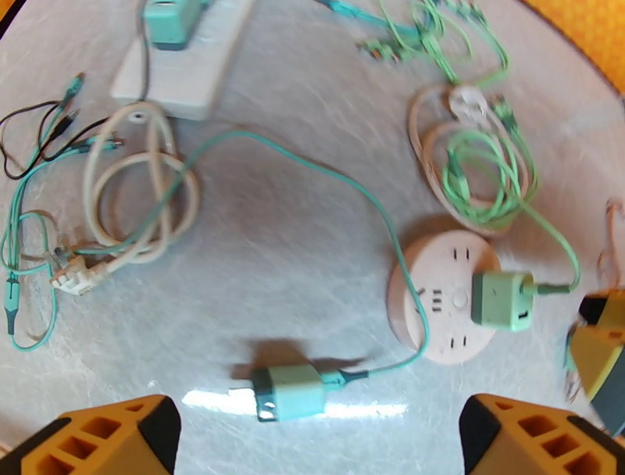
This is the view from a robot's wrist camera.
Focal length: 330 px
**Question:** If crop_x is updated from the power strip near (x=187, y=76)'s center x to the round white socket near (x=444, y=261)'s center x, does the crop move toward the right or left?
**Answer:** right

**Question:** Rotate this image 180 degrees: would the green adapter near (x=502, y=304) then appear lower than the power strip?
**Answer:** no

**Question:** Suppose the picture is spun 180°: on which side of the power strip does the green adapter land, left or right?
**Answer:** left

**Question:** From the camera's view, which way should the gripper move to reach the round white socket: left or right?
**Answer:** right

